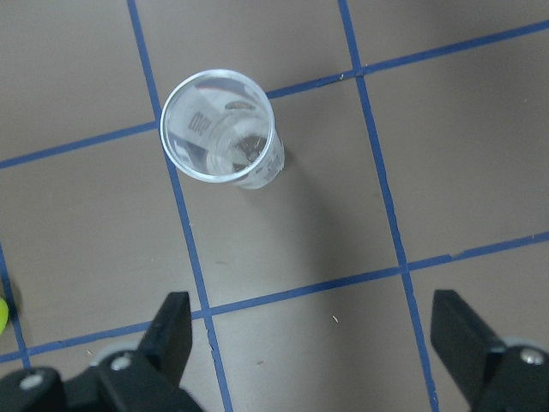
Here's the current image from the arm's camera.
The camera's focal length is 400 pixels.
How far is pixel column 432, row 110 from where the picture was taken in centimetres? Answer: 46.9
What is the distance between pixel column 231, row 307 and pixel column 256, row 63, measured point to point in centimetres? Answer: 29.7
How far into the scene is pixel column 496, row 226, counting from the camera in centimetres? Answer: 46.6
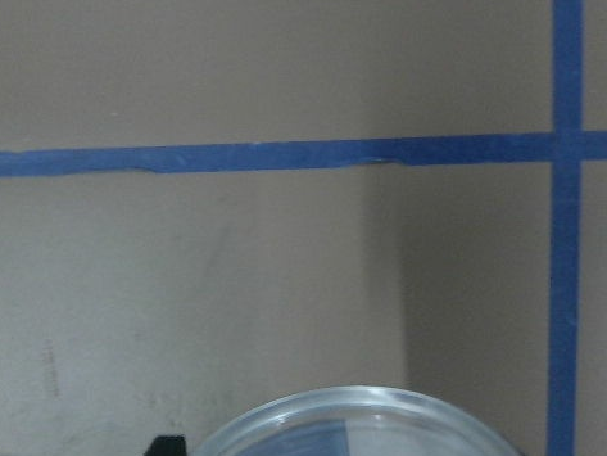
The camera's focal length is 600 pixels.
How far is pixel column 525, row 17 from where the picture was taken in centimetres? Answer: 20.6
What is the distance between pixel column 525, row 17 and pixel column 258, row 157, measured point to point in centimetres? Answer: 10.3
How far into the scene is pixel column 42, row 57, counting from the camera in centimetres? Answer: 21.5
